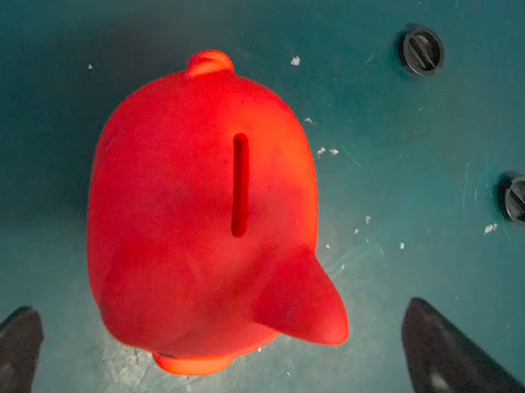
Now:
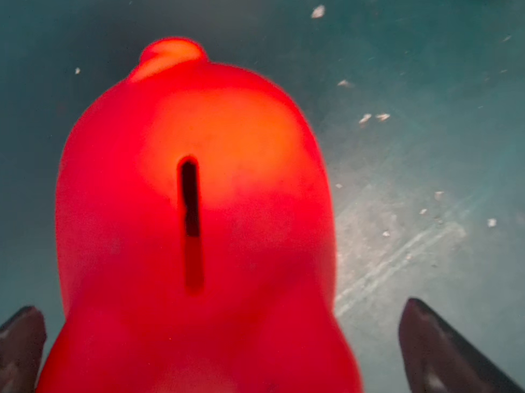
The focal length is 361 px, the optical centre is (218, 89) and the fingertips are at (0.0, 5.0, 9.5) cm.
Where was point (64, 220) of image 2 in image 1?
[131, 166]
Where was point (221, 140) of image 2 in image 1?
[263, 127]
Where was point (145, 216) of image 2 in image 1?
[210, 169]
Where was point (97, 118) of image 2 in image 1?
[161, 97]
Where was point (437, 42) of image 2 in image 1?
[375, 102]
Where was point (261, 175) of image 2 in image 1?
[287, 158]
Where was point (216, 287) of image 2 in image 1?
[253, 234]
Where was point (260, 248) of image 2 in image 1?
[283, 212]
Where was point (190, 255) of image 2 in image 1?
[235, 206]
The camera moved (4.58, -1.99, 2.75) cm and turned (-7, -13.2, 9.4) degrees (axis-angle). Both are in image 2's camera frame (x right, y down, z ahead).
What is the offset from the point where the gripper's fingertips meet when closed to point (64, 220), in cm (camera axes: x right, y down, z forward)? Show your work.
In image 1: (131, 166)
Lens distortion: small
Without the rotation = (131, 166) rotated by (7, 13.2, -9.4) degrees = (226, 125)
Disparity in x = 226 - 64 = 162 px
Pixels from centre = 226 - 218 = 8 px
Depth = (focal length * move right - pixels from centre * move ahead) / disparity = (361 * 4.58 - 8 * 2.75) / 162 = (1653.38 - 22) / 162 = 1631.38 / 162 = 10.1 cm
Right of the camera ~ -4.3 cm
Down from the camera ~ 3.4 cm
Offset = (right, down, depth) - fingertips = (-4.3, 3.4, 10.1) - (0.0, 5.0, 9.5) = (-4.3, -1.6, 0.6) cm
Would closing now pinch that exact spot? maybe
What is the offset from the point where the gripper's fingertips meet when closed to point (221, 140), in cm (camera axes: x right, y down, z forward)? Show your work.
In image 1: (263, 127)
Lens distortion: small
Without the rotation = (263, 127) rotated by (7, 13.2, -9.4) degrees = (353, 68)
Disparity in x = 353 - 221 = 132 px
Pixels from centre = 353 - 218 = 135 px
Depth = (focal length * move right - pixels from centre * move ahead) / disparity = (361 * 4.58 - 135 * 2.75) / 132 = (1653.38 - 371.25) / 132 = 1282.13 / 132 = 9.7 cm
Right of the camera = (x - centre x) * depth / focal length = (221 - 218) * 9.7 / 361 = 0.1 cm
Down from the camera = (y - centre y) * depth / focal length = (140 - 89) * 9.7 / 361 = 1.4 cm
Offset = (right, down, depth) - fingertips = (0.1, 1.4, 9.7) - (0.0, 5.0, 9.5) = (0.1, -3.6, 0.2) cm
Would closing now pinch that exact spot? no
